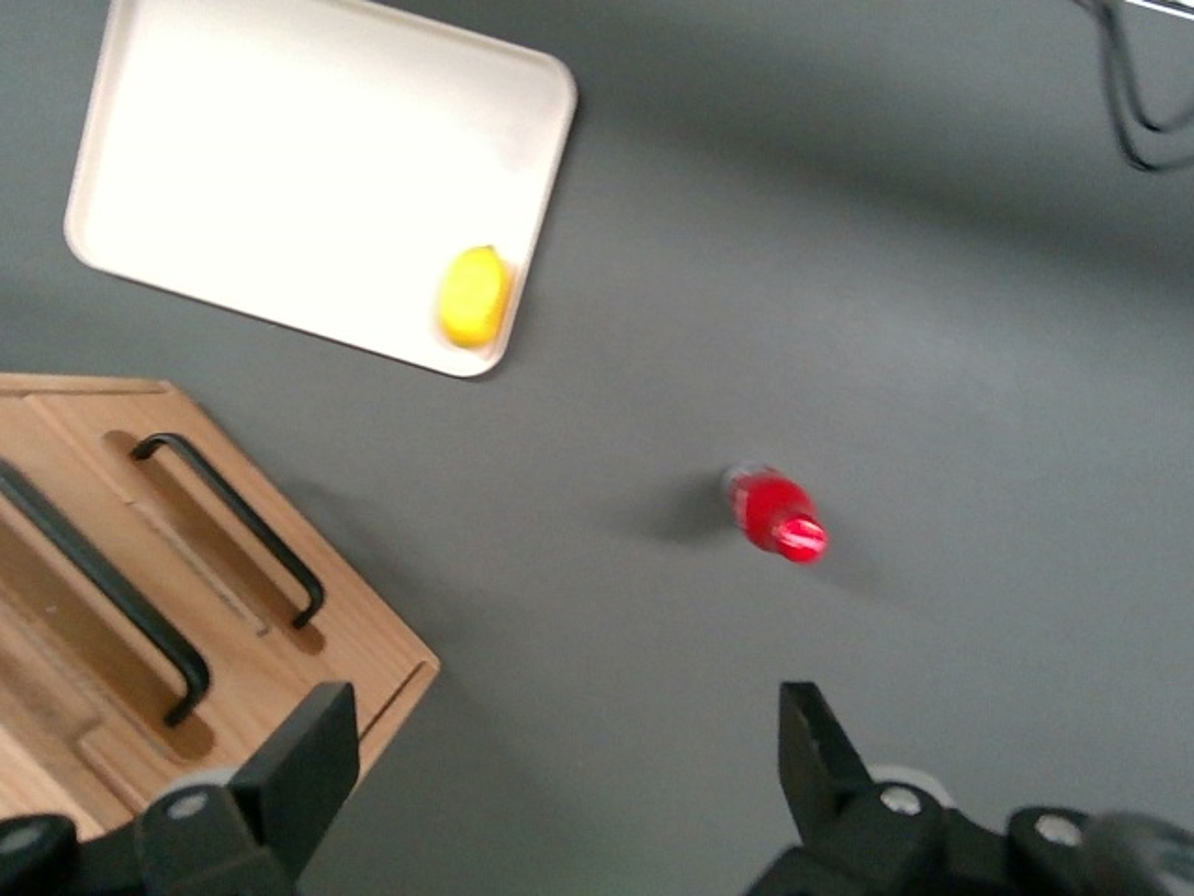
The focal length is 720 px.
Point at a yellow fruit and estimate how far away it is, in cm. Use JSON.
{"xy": [474, 290], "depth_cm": 55.7}
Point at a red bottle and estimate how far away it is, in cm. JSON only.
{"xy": [773, 508], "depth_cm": 46.6}
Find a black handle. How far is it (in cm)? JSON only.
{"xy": [19, 490], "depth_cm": 34.5}
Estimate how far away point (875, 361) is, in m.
0.599
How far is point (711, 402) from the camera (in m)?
0.606
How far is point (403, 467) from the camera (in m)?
0.619
